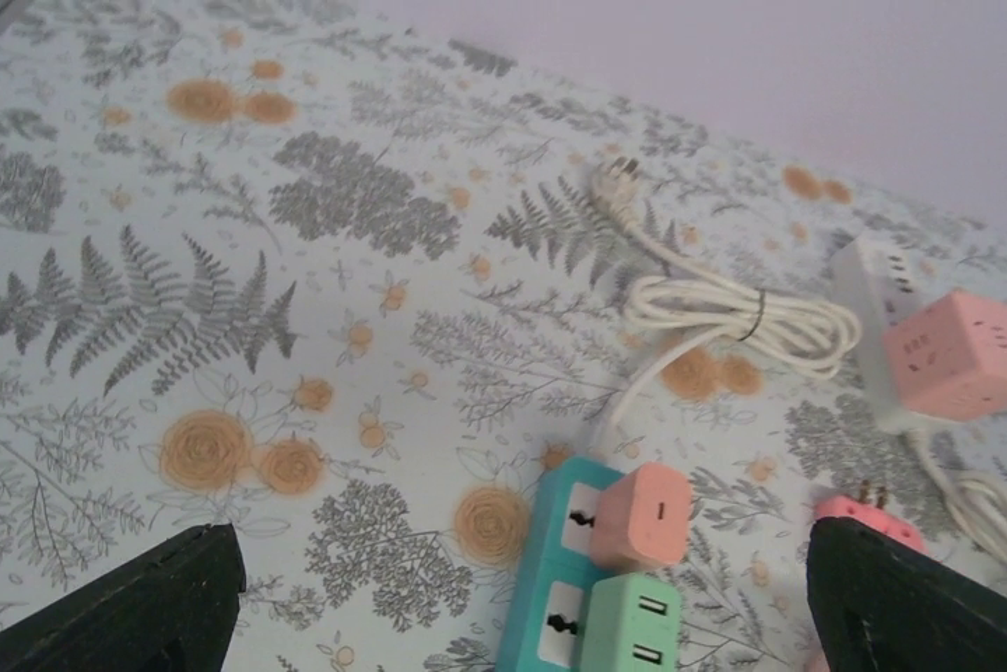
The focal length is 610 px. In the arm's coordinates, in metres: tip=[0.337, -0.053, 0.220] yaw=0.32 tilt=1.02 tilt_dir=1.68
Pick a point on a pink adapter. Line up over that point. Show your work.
Pink adapter: at (969, 367)
Where the gripper would land: (369, 651)
Offset right in the picture ≈ 0.326 m
Offset up in the picture ≈ 0.150 m
Picture right, in the arm's axes = (cos(yaw), sin(yaw)) = (cos(0.32), sin(0.32)) = (0.949, 0.315)
Picture up, in the arm's axes = (-sin(yaw), cos(yaw)) = (-0.315, 0.949)
Move = offset right · picture right + offset up · picture up = 0.326 · (0.949, 0.315) + 0.150 · (-0.315, 0.949) = (0.262, 0.245) m
Goal = tip + move = (0.337, -0.053) + (0.262, 0.245) = (0.599, 0.192) m
Distance to move = √(0.262² + 0.245²) = 0.359 m
Already lined up (within 0.02 m)? 0.359 ≥ 0.02, so no
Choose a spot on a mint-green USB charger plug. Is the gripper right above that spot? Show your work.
Mint-green USB charger plug: at (635, 602)
Where the gripper would land: (369, 651)
Offset right in the picture ≈ 0.094 m
Offset up in the picture ≈ 0.014 m
Picture right, in the arm's axes = (cos(yaw), sin(yaw)) = (cos(0.32), sin(0.32)) = (0.949, 0.315)
Picture up, in the arm's axes = (-sin(yaw), cos(yaw)) = (-0.315, 0.949)
Move = offset right · picture right + offset up · picture up = 0.094 · (0.949, 0.315) + 0.014 · (-0.315, 0.949) = (0.085, 0.043) m
Goal = tip + move = (0.337, -0.053) + (0.085, 0.043) = (0.422, -0.010) m
Distance to move = √(0.085² + 0.043²) = 0.095 m
Lined up (within 0.02 m)? 0.095 ≥ 0.02, so no
